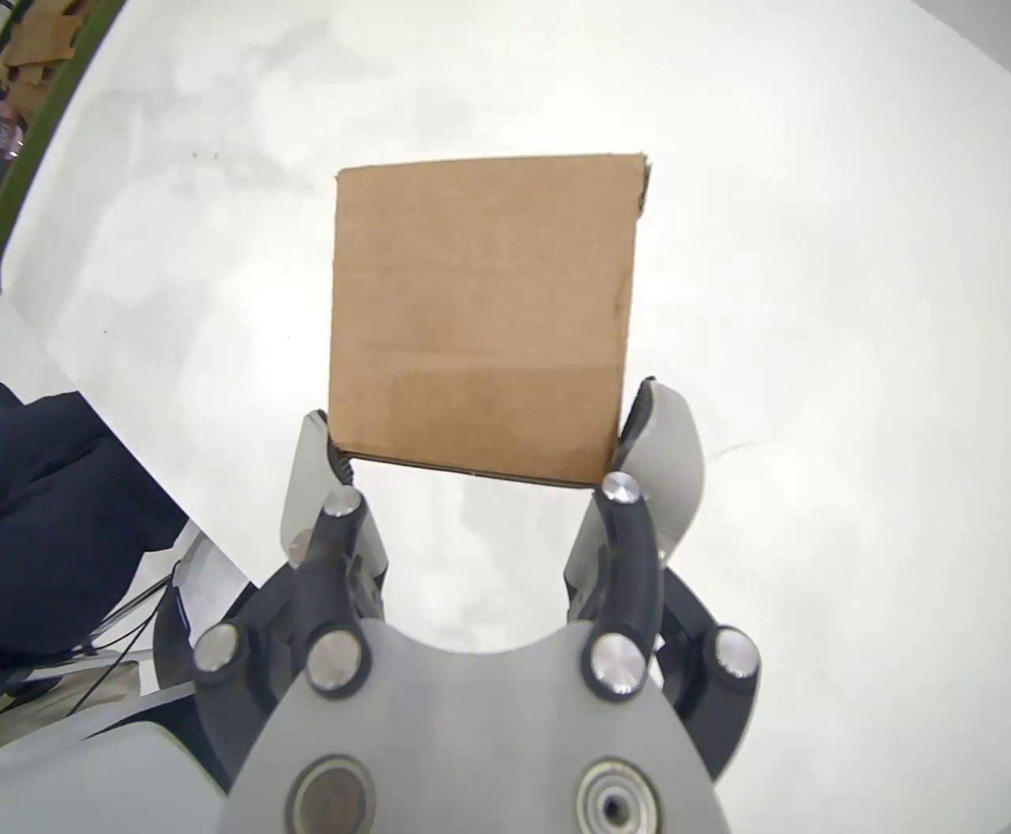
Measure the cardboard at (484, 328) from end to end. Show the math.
Physical size ≈ 7.6 cm
Edges: (477, 472), (494, 158)
Size in pixels = √((494 − 477)² + (472 − 158)²) = 314 px
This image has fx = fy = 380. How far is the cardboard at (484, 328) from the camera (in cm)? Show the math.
Distance from the camera = focal length × physical size ÷ size in pixels = 380 × 7.6 ÷ 314 = 9.2 cm
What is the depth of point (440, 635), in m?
0.26
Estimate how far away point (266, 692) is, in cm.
6.6
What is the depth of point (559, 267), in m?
0.09
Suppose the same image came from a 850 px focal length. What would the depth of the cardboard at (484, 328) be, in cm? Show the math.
Distance from the camera = focal length × physical size ÷ size in pixels = 850 × 7.6 ÷ 314 = 20.6 cm
